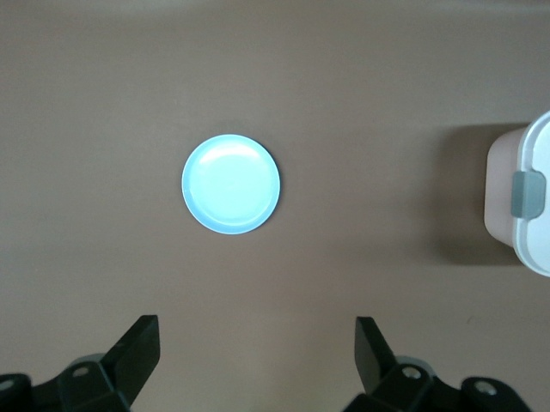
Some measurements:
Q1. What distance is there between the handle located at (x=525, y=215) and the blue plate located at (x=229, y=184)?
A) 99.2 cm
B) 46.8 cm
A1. B

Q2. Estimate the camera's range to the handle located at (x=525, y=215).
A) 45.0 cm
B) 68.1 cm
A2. A

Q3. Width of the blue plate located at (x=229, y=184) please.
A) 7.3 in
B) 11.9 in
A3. A

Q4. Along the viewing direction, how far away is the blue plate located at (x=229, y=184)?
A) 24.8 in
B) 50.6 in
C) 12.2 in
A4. A

